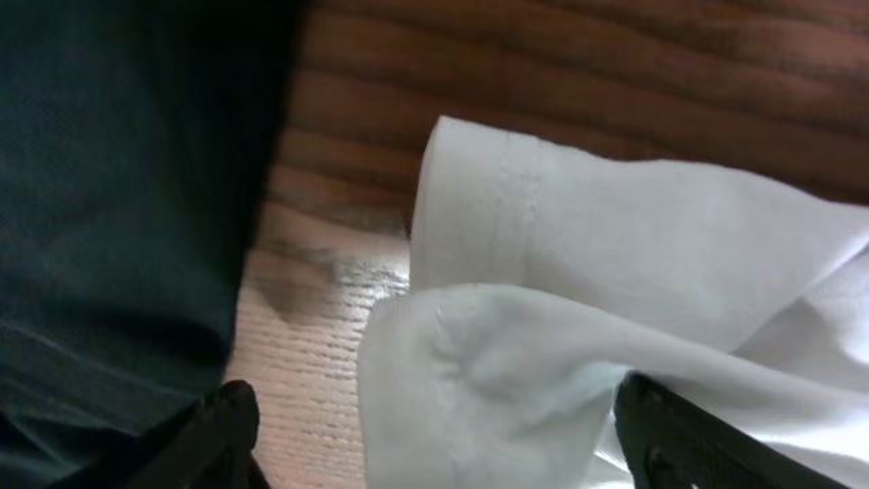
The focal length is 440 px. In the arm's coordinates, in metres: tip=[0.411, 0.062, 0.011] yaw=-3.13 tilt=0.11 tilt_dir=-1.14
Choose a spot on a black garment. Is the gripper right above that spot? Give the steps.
Black garment: pixel (143, 79)
Where the gripper would land: (435, 372)
Gap right in the picture ≈ -0.060 m
Gap up in the picture ≈ 0.065 m
Picture right, in the arm's axes = (cos(yaw), sin(yaw)) = (cos(-3.13), sin(-3.13)) = (-1.000, -0.012)
Picture up, in the arm's axes = (-sin(yaw), cos(yaw)) = (0.012, -1.000)
Move = gap right · picture right + gap up · picture up = -0.060 · (-1.000, -0.012) + 0.065 · (0.012, -1.000) = (0.061, -0.064) m
Goal = tip + move = (0.411, 0.062) + (0.061, -0.064) = (0.472, -0.002) m
Length of the move = √(0.061² + (-0.064)²) = 0.088 m
Lined up (within 0.02 m)? 0.088 ≥ 0.02, so no
